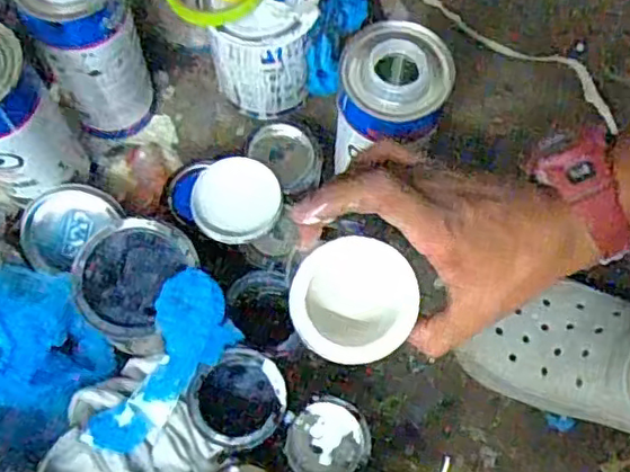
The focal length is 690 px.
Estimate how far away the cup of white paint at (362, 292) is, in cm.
42.8
